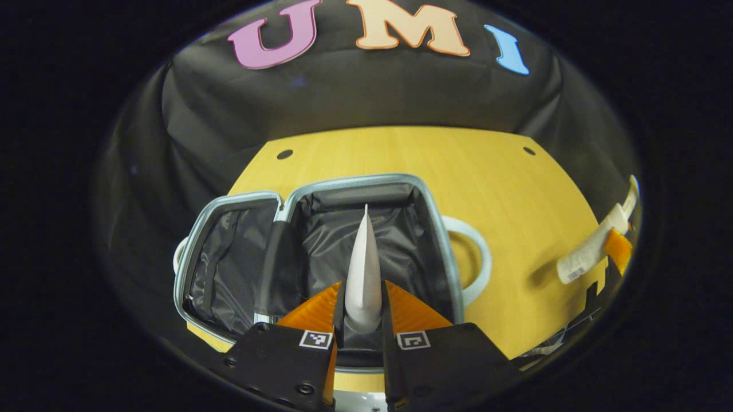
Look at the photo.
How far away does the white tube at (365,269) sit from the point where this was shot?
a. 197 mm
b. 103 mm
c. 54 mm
b. 103 mm
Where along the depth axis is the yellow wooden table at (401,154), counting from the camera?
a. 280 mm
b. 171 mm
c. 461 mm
c. 461 mm
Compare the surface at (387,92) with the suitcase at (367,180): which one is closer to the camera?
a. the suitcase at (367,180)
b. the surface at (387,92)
a. the suitcase at (367,180)
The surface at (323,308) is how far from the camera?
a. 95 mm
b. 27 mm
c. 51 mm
a. 95 mm
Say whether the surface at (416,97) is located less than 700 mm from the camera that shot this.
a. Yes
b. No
a. Yes
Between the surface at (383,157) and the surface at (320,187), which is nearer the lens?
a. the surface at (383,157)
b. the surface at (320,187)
b. the surface at (320,187)
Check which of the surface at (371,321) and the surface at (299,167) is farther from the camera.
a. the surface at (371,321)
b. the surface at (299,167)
b. the surface at (299,167)
